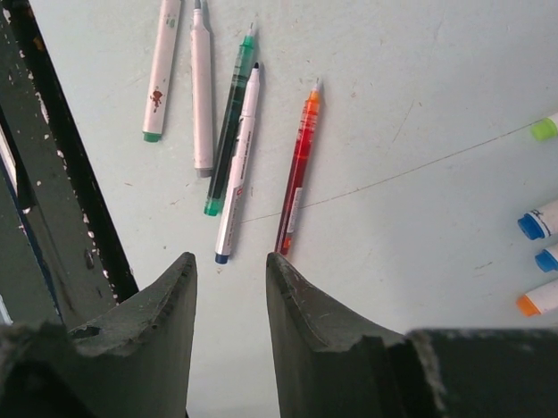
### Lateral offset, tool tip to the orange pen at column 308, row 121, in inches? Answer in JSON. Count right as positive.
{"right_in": 1.8}

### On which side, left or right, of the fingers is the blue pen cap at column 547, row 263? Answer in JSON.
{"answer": "right"}

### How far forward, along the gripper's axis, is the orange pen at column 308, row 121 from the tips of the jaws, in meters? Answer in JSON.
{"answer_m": 0.108}

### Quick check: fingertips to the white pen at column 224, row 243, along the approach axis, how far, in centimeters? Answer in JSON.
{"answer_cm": 7.0}

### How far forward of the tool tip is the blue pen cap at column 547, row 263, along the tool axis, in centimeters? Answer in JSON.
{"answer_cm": 2.8}

